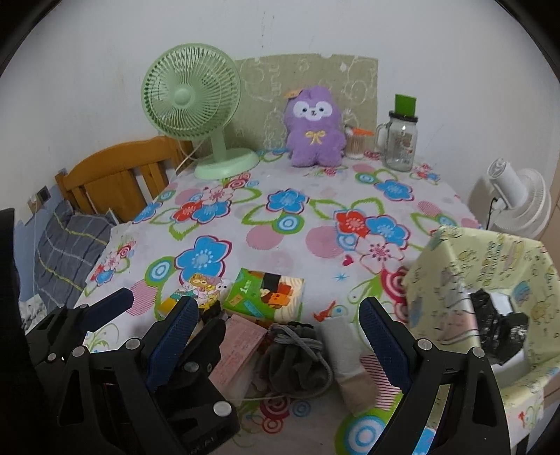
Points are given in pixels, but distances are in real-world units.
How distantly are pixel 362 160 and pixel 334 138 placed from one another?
10.5cm

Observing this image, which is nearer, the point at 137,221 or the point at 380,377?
the point at 380,377

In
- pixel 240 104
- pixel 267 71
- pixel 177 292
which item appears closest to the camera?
pixel 177 292

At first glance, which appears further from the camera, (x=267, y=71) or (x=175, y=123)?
(x=267, y=71)

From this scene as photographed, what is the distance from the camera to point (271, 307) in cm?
19.7

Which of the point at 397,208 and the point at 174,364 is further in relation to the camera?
the point at 397,208

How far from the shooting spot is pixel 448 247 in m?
0.13

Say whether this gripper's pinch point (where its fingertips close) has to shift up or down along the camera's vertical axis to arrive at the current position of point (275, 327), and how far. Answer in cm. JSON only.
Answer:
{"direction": "down", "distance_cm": 3.8}

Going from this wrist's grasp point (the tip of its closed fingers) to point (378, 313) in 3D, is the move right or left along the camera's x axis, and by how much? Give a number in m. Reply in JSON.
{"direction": "right", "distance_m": 0.047}

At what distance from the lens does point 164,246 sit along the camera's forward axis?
1.034ft

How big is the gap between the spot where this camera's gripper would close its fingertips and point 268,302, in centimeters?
7.7

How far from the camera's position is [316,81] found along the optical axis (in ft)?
1.49

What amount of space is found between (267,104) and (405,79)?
40.4 cm

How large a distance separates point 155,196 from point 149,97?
0.48 meters

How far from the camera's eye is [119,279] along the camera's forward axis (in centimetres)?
26.9

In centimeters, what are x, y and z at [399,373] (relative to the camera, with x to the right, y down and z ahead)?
(4.6, 5.1, 6.1)

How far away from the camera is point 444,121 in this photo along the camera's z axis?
1.428ft

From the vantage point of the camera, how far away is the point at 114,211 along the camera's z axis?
797mm

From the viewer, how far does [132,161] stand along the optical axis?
2.044 feet

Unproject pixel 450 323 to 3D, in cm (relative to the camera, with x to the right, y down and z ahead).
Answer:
(11.6, 5.6, 10.2)

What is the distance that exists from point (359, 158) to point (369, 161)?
0.099ft

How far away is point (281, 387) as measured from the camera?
0.447 ft

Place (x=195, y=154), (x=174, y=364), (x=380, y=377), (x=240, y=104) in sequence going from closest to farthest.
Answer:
(x=174, y=364)
(x=380, y=377)
(x=240, y=104)
(x=195, y=154)

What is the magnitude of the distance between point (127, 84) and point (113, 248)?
23.42 inches

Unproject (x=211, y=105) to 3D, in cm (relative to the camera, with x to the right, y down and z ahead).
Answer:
(-12.7, -25.6, 33.8)

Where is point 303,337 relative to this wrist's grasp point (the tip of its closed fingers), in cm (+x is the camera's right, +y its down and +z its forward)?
(1.9, 4.1, 2.9)

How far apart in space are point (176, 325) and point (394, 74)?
0.68 meters
